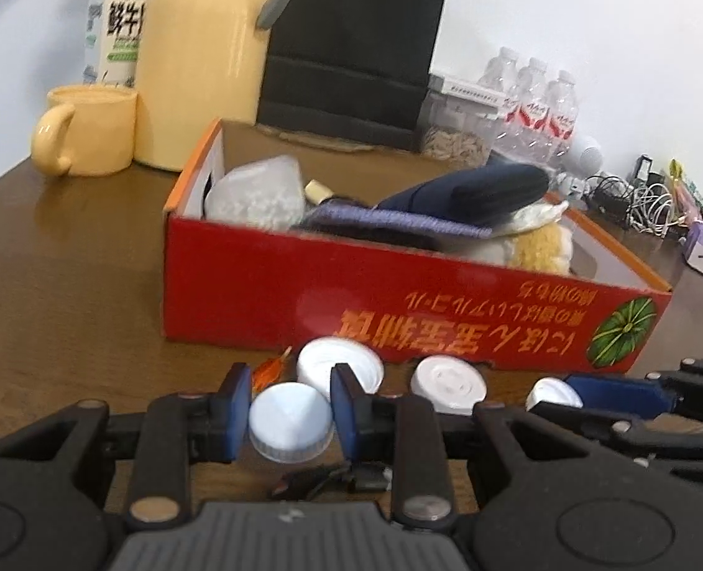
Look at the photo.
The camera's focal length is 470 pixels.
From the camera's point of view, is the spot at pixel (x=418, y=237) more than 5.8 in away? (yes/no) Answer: yes
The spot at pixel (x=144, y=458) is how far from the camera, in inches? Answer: ~2.8 in
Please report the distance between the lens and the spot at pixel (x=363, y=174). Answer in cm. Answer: ~42.6 cm
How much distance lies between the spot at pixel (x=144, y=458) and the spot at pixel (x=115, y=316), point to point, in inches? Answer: ~7.2 in
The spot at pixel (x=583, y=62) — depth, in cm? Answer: ~70.7 cm
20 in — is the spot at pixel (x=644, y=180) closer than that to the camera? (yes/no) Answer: no
